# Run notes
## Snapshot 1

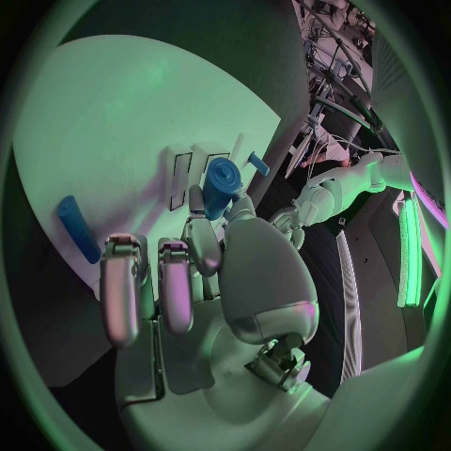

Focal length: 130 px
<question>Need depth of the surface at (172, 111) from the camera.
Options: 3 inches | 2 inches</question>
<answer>3 inches</answer>
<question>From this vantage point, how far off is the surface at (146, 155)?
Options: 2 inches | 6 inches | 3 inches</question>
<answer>3 inches</answer>
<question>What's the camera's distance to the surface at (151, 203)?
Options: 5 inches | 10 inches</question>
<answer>5 inches</answer>
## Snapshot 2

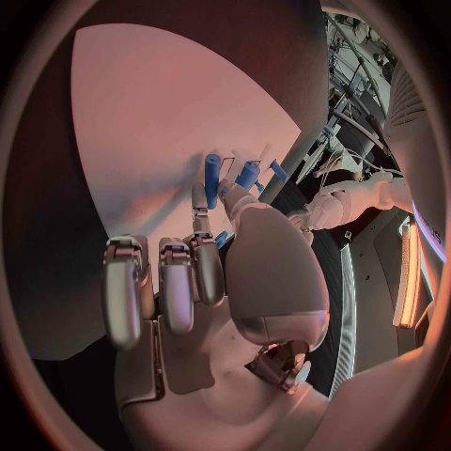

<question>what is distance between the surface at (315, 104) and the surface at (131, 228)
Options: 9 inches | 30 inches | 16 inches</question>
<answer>16 inches</answer>
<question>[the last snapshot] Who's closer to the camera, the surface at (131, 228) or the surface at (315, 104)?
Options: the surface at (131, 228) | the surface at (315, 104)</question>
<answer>the surface at (131, 228)</answer>
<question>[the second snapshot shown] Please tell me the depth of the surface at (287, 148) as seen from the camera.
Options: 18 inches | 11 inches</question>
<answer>11 inches</answer>
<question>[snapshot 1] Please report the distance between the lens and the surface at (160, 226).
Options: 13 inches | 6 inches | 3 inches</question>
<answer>6 inches</answer>
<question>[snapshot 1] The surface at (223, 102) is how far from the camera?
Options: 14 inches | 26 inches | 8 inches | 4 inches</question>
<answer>4 inches</answer>
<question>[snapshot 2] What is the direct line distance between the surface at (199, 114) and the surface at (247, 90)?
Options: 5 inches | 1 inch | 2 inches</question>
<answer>2 inches</answer>
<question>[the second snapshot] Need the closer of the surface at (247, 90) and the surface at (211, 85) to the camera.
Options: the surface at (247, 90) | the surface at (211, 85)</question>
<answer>the surface at (211, 85)</answer>
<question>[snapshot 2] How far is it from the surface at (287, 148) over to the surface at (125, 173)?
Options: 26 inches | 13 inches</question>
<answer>13 inches</answer>
